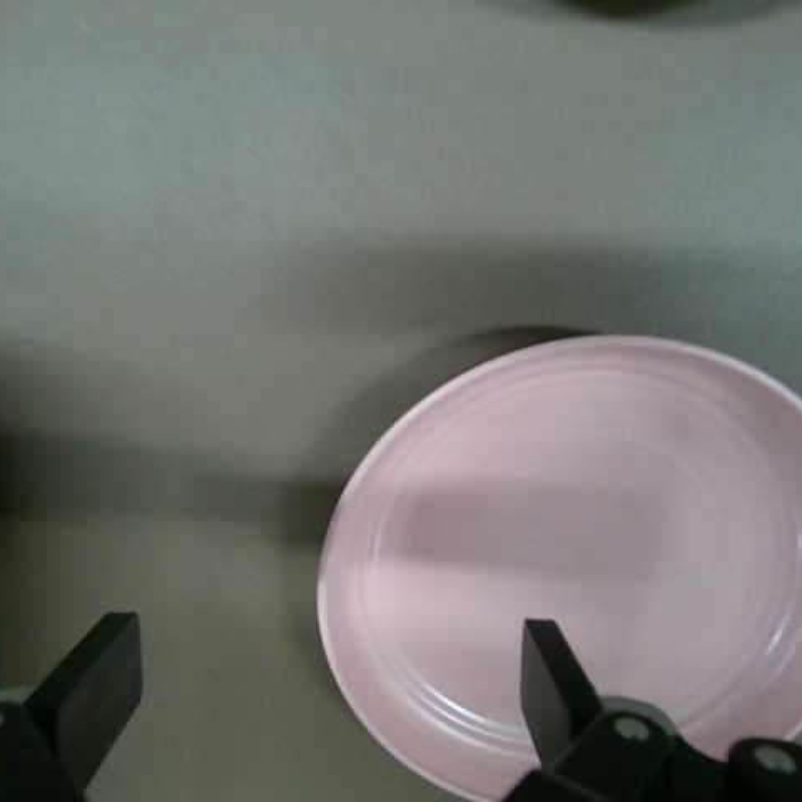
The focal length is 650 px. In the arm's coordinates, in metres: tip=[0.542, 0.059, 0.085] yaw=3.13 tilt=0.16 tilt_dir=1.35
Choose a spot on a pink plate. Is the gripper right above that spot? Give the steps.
Pink plate: pixel (637, 492)
Where the gripper would land: (351, 527)
Gap right in the image ≈ 0.109 m
Gap up in the image ≈ 0.006 m
Image right, in the arm's axes = (cos(yaw), sin(yaw)) = (cos(3.13), sin(3.13)) = (-1.000, 0.012)
Image up, in the arm's axes = (-sin(yaw), cos(yaw)) = (-0.012, -1.000)
Move = gap right × image right + gap up × image up = 0.109 × (-1.000, 0.012) + 0.006 × (-0.012, -1.000) = (-0.109, -0.005) m
Target = tip + move = (0.542, 0.059) + (-0.109, -0.005) = (0.433, 0.054) m
Distance to move = √((-0.109)² + (-0.005)²) = 0.109 m
Lined up (within 0.02 m)? 0.109 ≥ 0.02, so no
